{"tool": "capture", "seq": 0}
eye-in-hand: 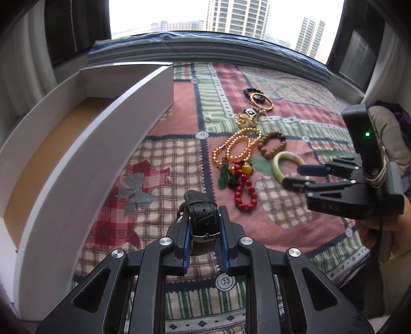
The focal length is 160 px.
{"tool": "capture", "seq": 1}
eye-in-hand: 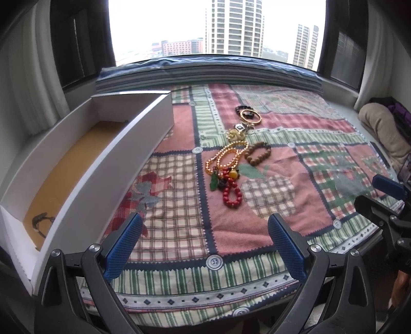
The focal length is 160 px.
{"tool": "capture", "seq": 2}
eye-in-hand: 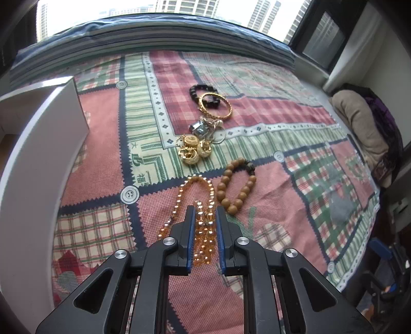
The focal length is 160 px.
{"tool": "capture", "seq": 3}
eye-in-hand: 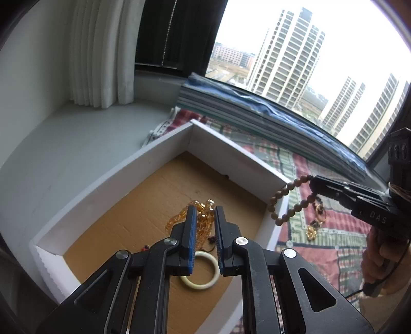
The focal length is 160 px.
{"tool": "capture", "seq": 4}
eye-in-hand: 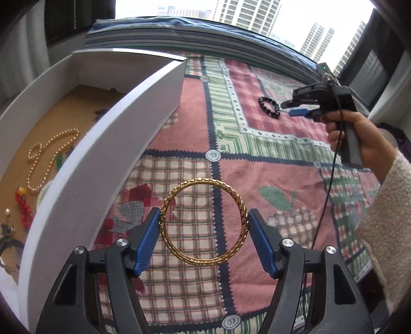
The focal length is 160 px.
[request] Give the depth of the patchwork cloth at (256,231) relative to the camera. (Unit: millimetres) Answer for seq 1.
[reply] Roughly 229 mm from the viewpoint.
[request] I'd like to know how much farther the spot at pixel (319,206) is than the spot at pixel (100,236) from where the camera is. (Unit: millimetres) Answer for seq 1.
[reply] The spot at pixel (319,206) is 42 mm farther back.
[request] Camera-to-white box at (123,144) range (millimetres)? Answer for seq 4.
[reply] 156 mm, roughly.
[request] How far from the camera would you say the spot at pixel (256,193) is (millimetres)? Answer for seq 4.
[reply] It's 226 mm away.
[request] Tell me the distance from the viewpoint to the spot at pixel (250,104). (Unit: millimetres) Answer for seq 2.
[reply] The spot at pixel (250,104) sits about 311 mm away.
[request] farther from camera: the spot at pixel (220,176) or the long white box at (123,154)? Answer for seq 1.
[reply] The spot at pixel (220,176) is the farther one.
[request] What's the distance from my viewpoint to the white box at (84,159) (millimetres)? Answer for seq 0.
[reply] Roughly 139 mm.
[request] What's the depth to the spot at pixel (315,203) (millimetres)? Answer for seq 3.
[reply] Close to 467 mm.
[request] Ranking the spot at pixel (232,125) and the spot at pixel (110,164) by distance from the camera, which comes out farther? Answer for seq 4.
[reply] That would be the spot at pixel (232,125).
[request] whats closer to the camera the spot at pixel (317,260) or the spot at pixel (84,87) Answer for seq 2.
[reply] The spot at pixel (317,260), I think.
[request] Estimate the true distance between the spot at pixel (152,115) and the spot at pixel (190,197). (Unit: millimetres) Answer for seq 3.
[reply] Somewhere around 380 mm.
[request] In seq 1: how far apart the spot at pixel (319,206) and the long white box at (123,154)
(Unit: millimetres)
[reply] It's about 381 mm.
